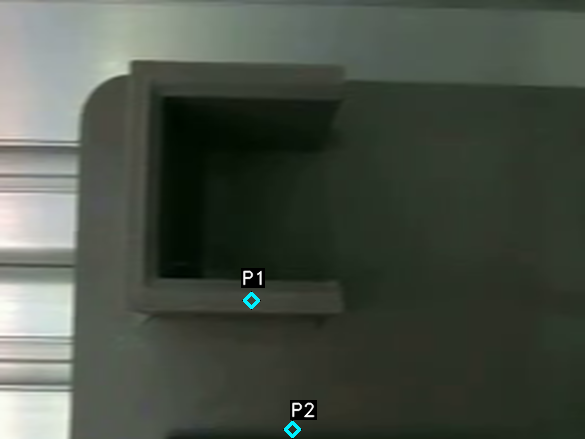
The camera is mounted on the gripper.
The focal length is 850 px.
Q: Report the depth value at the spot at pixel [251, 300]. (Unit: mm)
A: 127mm.
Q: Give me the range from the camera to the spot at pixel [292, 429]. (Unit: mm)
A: 162mm.
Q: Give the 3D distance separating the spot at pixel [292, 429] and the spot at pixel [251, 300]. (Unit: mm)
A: 45mm.
